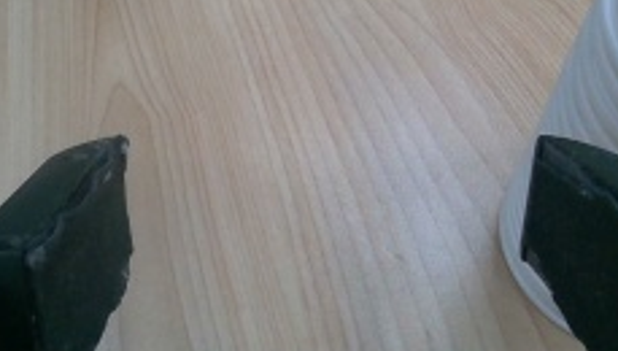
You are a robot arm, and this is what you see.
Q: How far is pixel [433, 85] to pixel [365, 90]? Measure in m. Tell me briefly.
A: Estimated: 0.025 meters.
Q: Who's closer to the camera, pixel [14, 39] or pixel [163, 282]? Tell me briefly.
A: That's pixel [163, 282].
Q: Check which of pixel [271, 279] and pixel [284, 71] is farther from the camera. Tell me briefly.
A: pixel [284, 71]
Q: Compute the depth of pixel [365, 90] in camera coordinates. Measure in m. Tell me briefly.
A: The depth is 0.224 meters.
